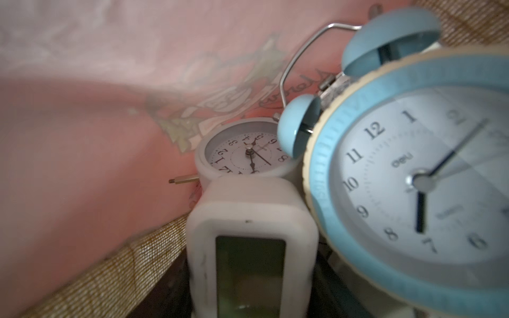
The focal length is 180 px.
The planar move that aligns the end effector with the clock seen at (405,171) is 5 cm to the right and 5 cm up.
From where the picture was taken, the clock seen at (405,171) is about 6 cm away.
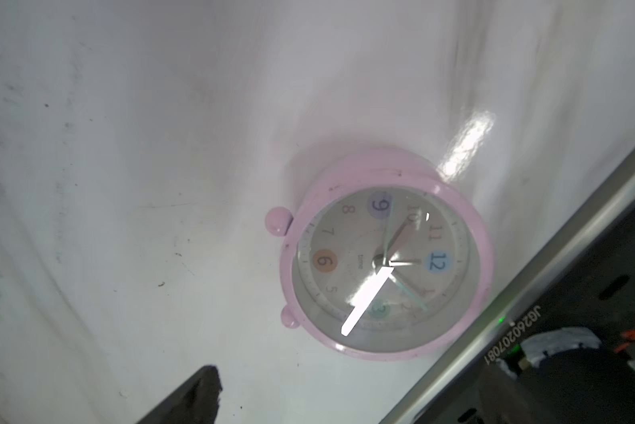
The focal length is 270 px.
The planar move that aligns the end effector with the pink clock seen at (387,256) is 2 cm to the right and 2 cm up.
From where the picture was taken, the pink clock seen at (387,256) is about 13 cm away.
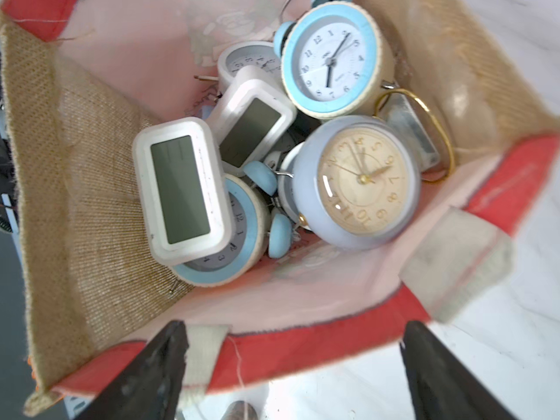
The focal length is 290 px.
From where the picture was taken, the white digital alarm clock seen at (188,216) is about 19 cm away.
